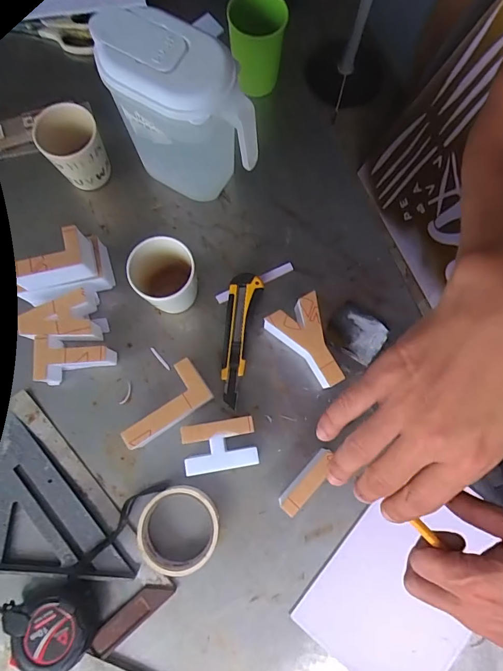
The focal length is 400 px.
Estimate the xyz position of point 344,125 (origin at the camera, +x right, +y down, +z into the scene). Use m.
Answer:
(0.297, -0.670, 1.290)

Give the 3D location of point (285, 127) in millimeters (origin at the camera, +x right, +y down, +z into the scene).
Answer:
(112, -686, 1334)

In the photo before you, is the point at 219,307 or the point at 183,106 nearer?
the point at 183,106

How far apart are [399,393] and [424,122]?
109.0 cm

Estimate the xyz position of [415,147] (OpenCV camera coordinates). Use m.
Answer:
(0.453, -0.521, 1.118)

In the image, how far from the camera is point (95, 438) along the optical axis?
1.635 ft

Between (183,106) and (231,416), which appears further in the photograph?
(231,416)

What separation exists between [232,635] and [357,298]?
423 millimetres

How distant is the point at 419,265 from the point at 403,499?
3.665ft

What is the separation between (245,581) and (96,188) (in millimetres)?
539

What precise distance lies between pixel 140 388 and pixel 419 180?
3.388ft

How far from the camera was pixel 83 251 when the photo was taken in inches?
18.39

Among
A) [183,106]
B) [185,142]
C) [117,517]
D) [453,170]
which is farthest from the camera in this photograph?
[453,170]

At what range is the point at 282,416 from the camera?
50.0cm

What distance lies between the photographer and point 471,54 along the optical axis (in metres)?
0.91

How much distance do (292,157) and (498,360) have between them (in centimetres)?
132.8

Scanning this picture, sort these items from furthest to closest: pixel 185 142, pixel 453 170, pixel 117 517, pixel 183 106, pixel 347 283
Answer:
pixel 453 170
pixel 347 283
pixel 117 517
pixel 185 142
pixel 183 106

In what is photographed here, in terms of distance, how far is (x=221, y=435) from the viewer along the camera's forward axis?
458 mm

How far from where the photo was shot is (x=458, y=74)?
95.5cm

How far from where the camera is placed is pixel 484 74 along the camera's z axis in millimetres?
922

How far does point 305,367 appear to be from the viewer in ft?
1.68

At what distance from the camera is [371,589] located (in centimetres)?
46.4
